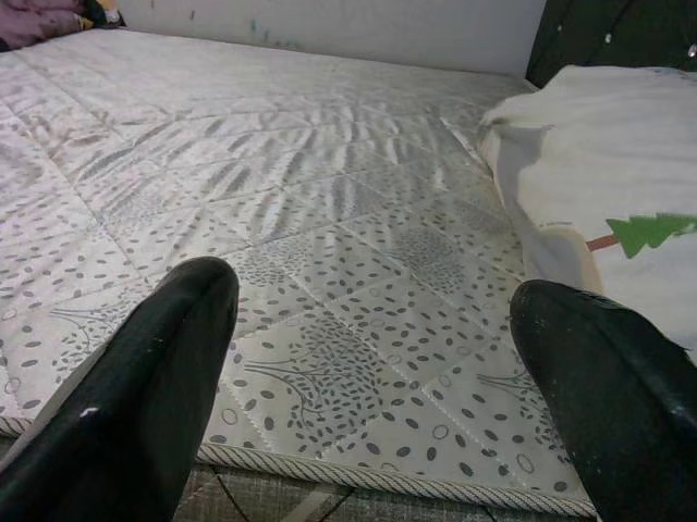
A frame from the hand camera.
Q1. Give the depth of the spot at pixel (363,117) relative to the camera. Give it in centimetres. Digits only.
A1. 80.9

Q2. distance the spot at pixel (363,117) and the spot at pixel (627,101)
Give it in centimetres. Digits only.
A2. 49.4

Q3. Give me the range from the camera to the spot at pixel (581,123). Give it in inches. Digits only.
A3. 15.8

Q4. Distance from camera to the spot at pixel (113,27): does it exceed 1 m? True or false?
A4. True.

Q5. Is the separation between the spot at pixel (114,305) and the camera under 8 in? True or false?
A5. False.

